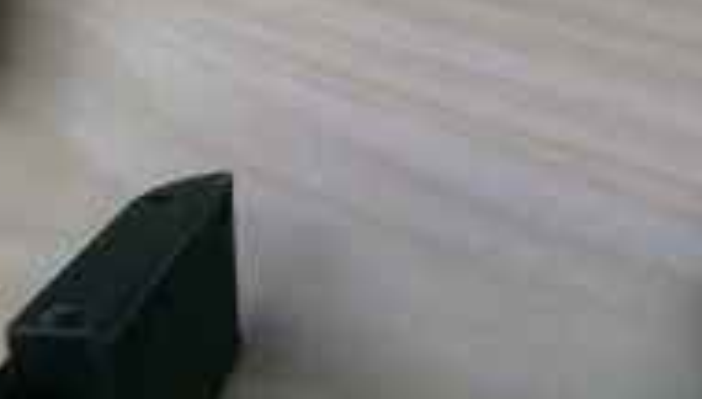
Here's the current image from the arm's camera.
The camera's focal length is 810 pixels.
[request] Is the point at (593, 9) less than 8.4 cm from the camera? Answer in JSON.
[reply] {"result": false}
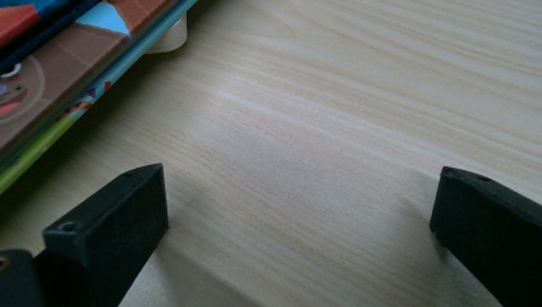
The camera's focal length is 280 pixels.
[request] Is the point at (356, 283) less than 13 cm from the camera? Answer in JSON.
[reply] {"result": true}
